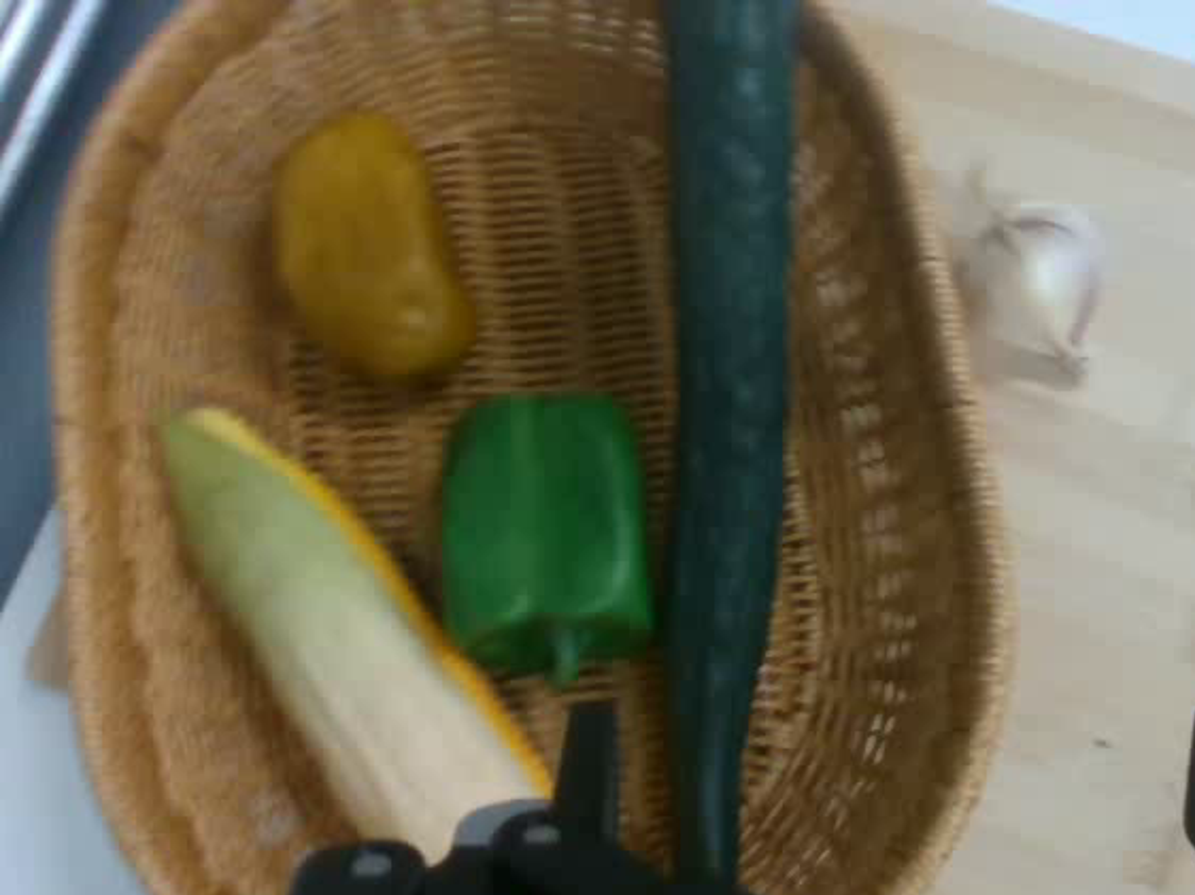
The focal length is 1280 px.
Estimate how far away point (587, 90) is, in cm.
44.3
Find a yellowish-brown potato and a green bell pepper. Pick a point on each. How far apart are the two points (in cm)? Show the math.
Yellowish-brown potato: pixel (366, 243), depth ≈ 40.2 cm
Green bell pepper: pixel (547, 534), depth ≈ 36.8 cm
Gap in the image plane ≈ 10.8 cm
Depth gap = 40.2 - 36.8 = 3.4 cm
Total distance = √(gap in the image plane² + depth gap²) = √(10.8² + 3.4²) = 11.3 cm
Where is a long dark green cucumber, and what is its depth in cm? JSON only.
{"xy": [728, 407], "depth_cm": 35.4}
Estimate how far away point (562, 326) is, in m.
0.437
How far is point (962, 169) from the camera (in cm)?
47.7
